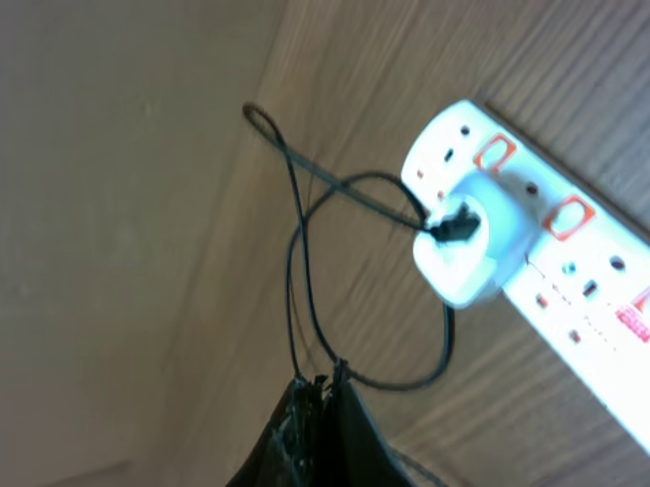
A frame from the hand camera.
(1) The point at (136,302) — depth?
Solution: The depth is 67.9cm.
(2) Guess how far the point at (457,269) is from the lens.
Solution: Somewhere near 22.8cm.
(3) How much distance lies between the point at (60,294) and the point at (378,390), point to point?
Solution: Around 47.0cm, point to point.
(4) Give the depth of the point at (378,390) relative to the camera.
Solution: 36.5cm from the camera.
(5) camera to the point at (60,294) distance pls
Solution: Depth: 59.9cm.
